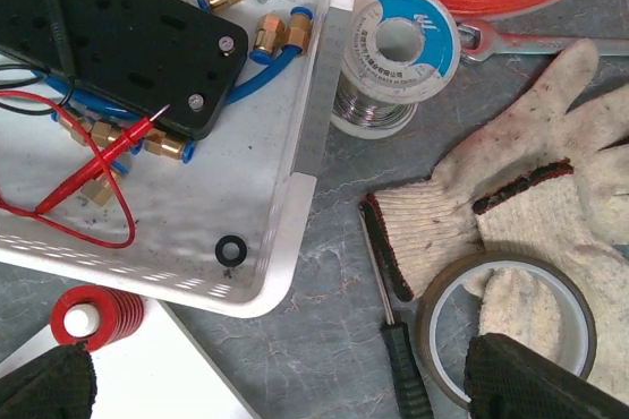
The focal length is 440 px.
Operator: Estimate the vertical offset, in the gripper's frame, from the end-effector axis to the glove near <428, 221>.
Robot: down by 49 mm
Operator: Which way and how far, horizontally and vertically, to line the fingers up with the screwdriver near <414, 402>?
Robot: right by 79 mm, down by 128 mm
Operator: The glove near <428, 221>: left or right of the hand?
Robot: right
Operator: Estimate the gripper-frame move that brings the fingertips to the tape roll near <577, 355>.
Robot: right by 170 mm, down by 106 mm, forward by 111 mm
